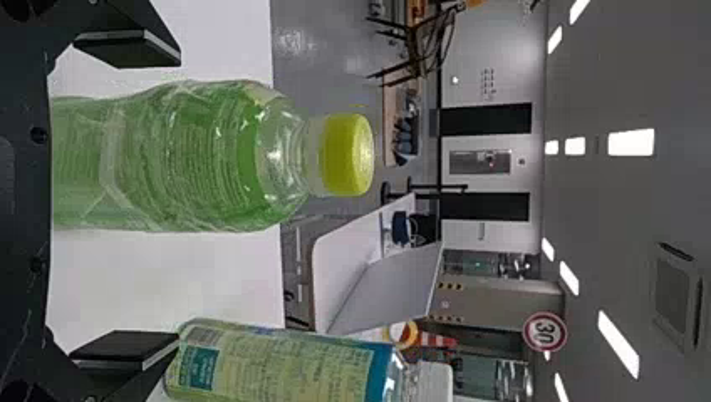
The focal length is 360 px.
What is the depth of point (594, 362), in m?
5.217
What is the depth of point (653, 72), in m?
3.739
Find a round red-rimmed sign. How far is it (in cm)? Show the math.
Pixel: (544, 329)
Opposite edges: (545, 312), (545, 350)
Apparent span = 350 − 312 = 38 px
Physical span ≈ 45.5 cm
Depth = focal length × physical span ÷ apparent span = 360 × 45.5 ÷ 38 = 431.1 cm
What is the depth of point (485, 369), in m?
10.635
